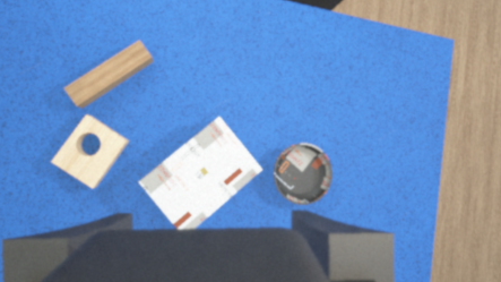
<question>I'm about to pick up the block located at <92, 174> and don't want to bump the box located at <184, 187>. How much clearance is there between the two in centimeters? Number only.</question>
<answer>4.1</answer>
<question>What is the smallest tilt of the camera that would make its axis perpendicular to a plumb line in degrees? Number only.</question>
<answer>79</answer>
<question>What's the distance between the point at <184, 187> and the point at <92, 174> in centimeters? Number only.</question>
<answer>11.3</answer>
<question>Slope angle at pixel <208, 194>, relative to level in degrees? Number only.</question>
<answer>0</answer>
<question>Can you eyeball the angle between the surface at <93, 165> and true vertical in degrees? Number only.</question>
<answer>90</answer>
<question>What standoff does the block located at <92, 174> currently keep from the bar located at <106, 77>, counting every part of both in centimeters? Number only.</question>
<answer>1.4</answer>
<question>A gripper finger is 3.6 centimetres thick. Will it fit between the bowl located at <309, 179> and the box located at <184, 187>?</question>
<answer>no</answer>
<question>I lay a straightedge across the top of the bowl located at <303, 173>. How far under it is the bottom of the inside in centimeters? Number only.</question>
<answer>1.5</answer>
